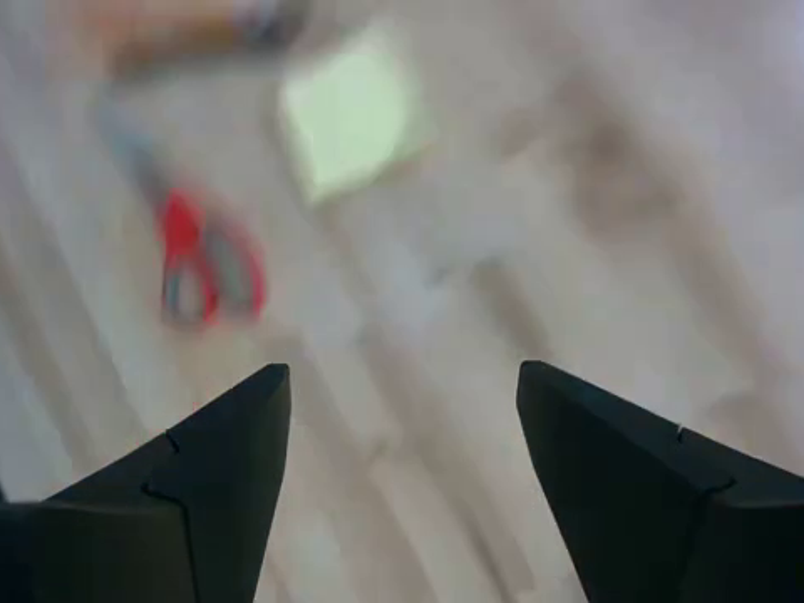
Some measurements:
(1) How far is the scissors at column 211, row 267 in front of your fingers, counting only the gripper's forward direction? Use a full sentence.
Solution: The fingertips would come level with the scissors at column 211, row 267 after a forward move of 24.7 centimetres.
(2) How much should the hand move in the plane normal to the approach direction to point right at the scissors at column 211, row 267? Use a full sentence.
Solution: In the gripper's own frame, pointing the fingers straight at the scissors at column 211, row 267 calls for a shift of 11.3 centimetres to the left and 5.0 centimetres down.
